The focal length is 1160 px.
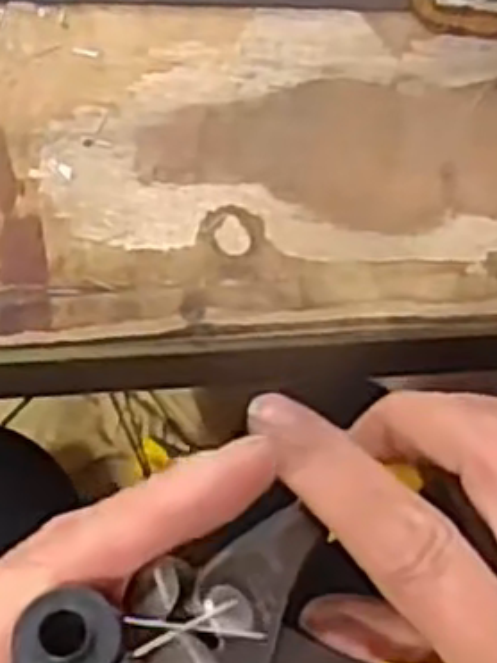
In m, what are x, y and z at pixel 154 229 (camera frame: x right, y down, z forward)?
(-0.037, -0.040, 0.453)

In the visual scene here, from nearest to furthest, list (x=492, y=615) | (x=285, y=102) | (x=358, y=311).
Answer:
(x=492, y=615), (x=358, y=311), (x=285, y=102)

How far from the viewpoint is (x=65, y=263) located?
1.459 feet

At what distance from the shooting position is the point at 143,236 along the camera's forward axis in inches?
17.79

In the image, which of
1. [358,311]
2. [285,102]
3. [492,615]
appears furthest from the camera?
[285,102]

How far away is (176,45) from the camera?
0.495 m

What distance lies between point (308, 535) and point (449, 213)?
24.2cm

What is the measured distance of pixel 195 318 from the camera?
1.445 feet

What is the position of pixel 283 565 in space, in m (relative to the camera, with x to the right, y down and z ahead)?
(0.007, 0.048, 0.239)

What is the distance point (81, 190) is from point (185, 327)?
7.3 cm

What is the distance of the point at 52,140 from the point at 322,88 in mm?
115

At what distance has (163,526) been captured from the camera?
8.53 inches

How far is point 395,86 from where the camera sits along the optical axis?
1.618ft

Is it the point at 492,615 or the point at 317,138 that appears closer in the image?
the point at 492,615

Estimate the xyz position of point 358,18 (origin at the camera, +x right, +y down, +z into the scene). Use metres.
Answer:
(0.047, -0.136, 0.504)

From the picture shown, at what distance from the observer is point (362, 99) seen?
1.603ft

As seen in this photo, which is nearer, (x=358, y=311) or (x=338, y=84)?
(x=358, y=311)

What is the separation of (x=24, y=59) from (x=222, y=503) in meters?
0.317

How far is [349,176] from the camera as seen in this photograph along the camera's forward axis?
473 millimetres

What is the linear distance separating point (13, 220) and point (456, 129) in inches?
7.34

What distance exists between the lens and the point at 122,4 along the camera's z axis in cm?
50.6

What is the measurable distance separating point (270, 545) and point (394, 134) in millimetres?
278
